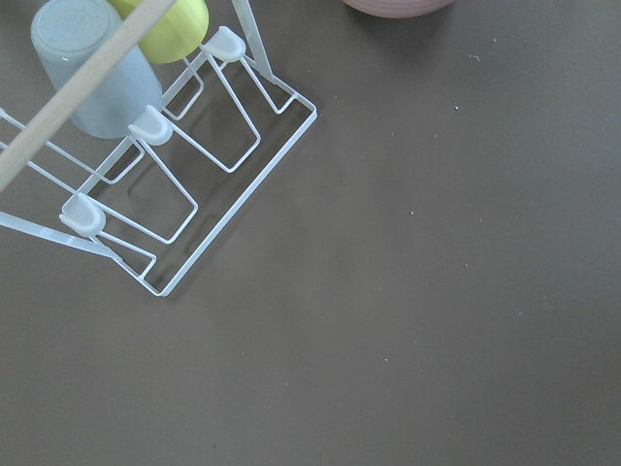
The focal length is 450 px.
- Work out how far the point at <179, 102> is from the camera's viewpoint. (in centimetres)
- 45.1 cm, roughly.
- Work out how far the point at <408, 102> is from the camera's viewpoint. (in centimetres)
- 43.1 cm, roughly.
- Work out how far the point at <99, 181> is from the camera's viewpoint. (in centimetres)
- 44.3 cm, roughly.
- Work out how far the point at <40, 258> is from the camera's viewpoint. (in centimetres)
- 43.4 cm, roughly.
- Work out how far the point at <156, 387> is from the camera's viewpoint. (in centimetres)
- 40.2 cm, roughly.
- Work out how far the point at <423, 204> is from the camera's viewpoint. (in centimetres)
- 41.2 cm, roughly.
